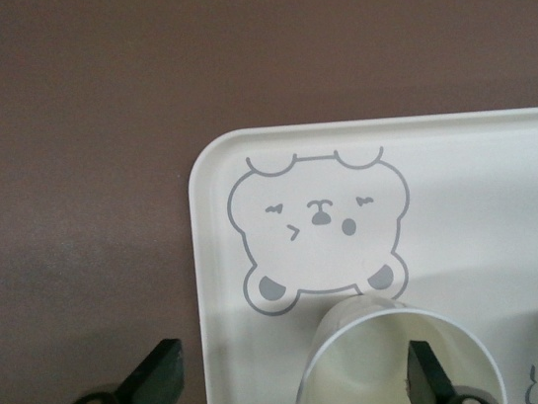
Question: From the camera's view, which way should the gripper move to reach the hidden cup: left or right? Format: JSON
Answer: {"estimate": "right"}

Question: To slip past the hidden cup without contact, should the gripper travel along the left or right part of the frame? Format: JSON
Answer: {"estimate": "left"}

Question: If the gripper ignored the item closer to the image's bottom edge, which of the hidden cup or the bear drawing would it pick? Format: JSON
Answer: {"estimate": "the bear drawing"}

